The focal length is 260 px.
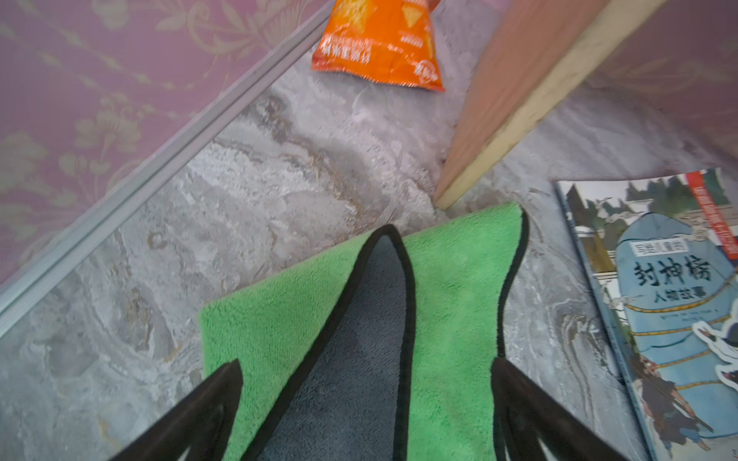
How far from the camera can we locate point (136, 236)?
0.193 meters

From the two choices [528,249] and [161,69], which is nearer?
[161,69]

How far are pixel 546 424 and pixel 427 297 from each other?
0.130 meters

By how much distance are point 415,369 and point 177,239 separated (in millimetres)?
197

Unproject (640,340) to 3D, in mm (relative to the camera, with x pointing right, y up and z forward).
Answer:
(229, -89, 215)

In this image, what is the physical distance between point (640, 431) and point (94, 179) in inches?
17.60

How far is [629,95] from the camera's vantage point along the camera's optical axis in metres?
0.327

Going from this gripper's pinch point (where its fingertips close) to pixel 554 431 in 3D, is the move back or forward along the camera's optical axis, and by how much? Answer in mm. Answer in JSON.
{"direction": "back", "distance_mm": 31}

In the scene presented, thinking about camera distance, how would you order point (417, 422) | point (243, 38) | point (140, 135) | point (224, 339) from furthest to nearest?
point (243, 38) → point (140, 135) → point (417, 422) → point (224, 339)

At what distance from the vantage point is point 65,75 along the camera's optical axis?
15.4 centimetres

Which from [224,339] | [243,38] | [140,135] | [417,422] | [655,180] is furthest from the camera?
[655,180]

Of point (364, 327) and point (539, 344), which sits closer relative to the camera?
point (364, 327)

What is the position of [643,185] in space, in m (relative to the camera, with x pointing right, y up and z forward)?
(0.290, 0.040, 0.270)

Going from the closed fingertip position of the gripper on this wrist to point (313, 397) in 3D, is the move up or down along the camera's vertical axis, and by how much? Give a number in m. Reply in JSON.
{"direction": "down", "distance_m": 0.049}

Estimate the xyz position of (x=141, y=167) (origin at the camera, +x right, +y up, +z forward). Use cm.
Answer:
(-18.3, 4.5, 20.9)

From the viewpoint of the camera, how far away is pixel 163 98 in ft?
0.656

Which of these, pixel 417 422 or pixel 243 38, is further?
pixel 243 38

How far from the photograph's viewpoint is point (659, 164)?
0.965 ft

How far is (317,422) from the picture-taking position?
158 millimetres

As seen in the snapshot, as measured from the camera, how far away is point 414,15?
0.808ft

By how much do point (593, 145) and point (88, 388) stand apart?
481 millimetres

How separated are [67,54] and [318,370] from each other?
9.16 inches

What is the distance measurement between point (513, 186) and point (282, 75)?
25.0 cm

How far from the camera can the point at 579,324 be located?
21.9 cm

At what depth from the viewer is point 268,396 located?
0.146 metres

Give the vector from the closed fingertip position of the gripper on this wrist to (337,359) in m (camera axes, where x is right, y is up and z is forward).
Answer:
(-0.019, -0.032, 0.075)

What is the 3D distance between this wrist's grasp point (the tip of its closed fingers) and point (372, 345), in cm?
8.7
